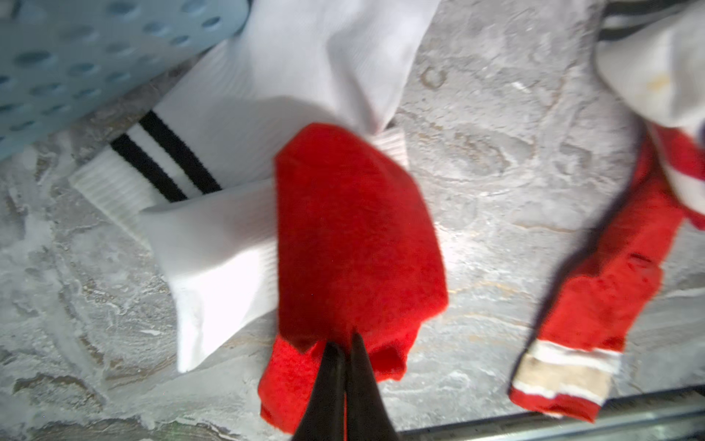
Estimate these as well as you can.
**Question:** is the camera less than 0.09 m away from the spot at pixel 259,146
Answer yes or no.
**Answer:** no

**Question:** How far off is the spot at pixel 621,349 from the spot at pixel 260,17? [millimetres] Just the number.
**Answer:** 320

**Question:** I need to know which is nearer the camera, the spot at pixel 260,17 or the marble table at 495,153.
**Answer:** spot at pixel 260,17

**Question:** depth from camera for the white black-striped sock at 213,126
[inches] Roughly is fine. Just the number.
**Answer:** 5

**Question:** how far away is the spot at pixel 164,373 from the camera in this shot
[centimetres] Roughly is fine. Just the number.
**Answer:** 17

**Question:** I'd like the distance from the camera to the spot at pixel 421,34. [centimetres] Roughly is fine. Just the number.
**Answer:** 12

